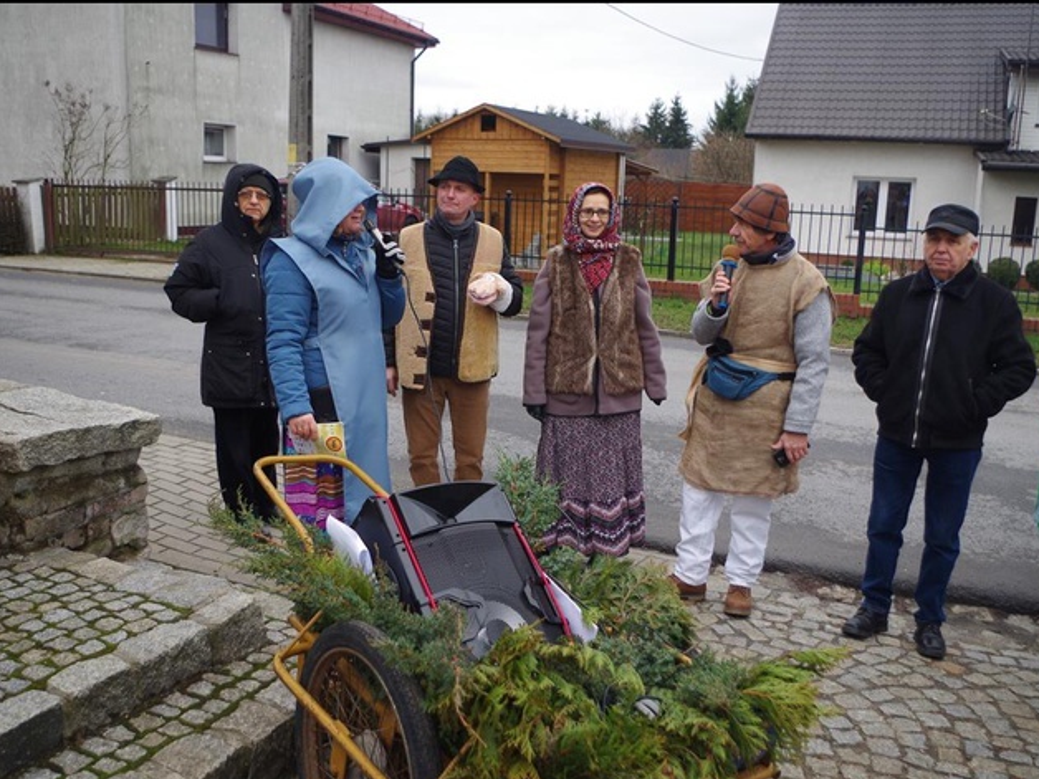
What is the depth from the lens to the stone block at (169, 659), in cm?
361.1
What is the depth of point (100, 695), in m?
3.336
